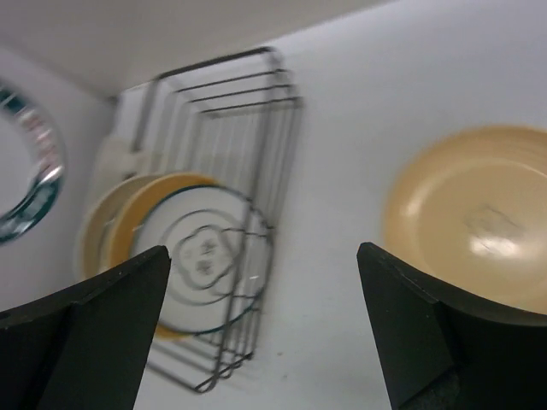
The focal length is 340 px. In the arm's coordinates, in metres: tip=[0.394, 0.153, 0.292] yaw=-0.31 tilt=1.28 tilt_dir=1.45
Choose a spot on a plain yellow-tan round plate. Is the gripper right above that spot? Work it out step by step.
Plain yellow-tan round plate: pixel (466, 215)
Spot straight below the gripper: (406, 295)
Error right in the image ≈ 0.071 m
Error up in the image ≈ 0.074 m
Image right, in the arm's axes = (cos(yaw), sin(yaw)) = (cos(-0.31), sin(-0.31)) = (0.952, -0.305)
Image up, in the arm's axes = (-sin(yaw), cos(yaw)) = (0.305, 0.952)
Move = error right × image right + error up × image up = 0.071 × (0.952, -0.305) + 0.074 × (0.305, 0.952) = (0.090, 0.049) m
Goal = tip + move = (0.394, 0.153) + (0.090, 0.049) = (0.484, 0.202) m
Length of the move = √(0.090² + 0.049²) = 0.102 m
Lined up (within 0.02 m)? 0.102 ≥ 0.02, so no
